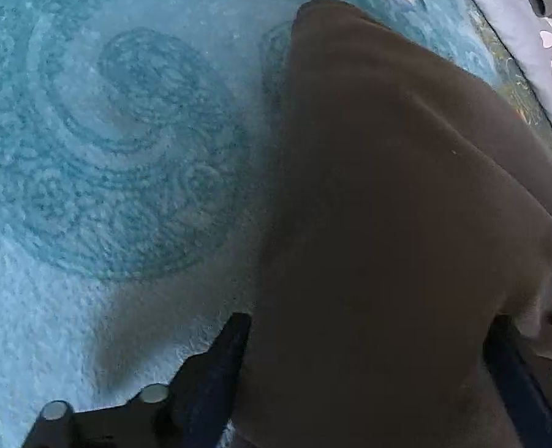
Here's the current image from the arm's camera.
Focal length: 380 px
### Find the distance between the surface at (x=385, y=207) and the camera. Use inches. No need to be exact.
Maybe 4 in.

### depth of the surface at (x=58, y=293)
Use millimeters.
102 mm from the camera.

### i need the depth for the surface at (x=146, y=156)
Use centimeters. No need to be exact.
13 cm, roughly.

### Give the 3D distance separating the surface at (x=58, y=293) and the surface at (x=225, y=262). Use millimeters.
Around 62 mm, point to point.

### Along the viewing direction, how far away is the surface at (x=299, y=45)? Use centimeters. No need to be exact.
Maybe 15 cm.

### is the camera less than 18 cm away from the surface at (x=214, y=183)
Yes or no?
yes

